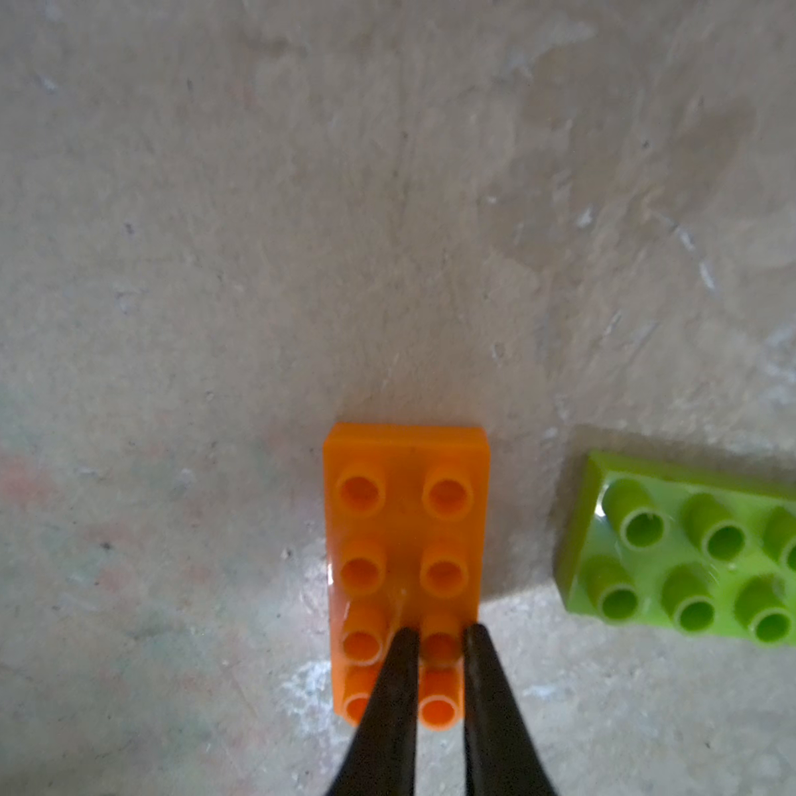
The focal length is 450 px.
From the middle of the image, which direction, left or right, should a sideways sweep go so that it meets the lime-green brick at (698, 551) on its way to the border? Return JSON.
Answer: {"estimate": "right"}
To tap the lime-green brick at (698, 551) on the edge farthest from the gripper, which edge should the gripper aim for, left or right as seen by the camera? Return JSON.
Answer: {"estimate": "right"}
